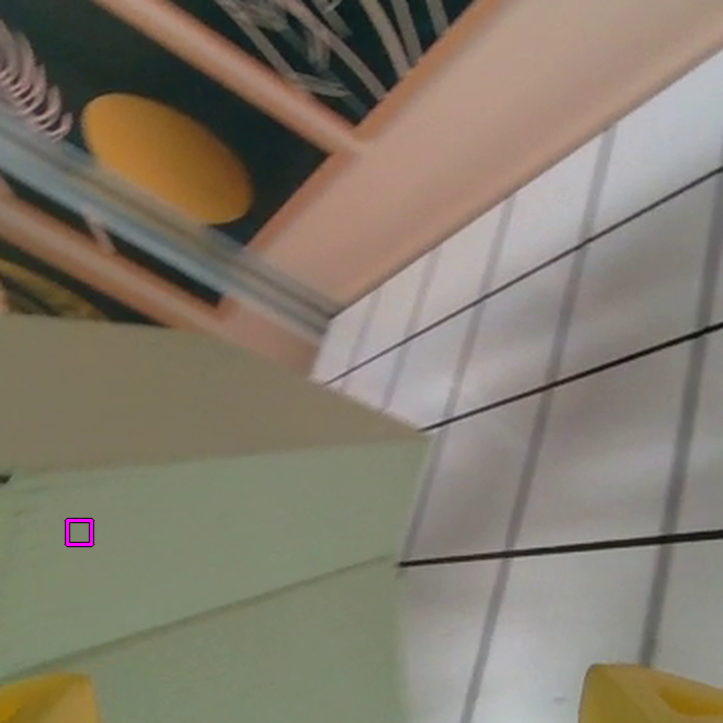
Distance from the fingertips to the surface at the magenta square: 70 mm.
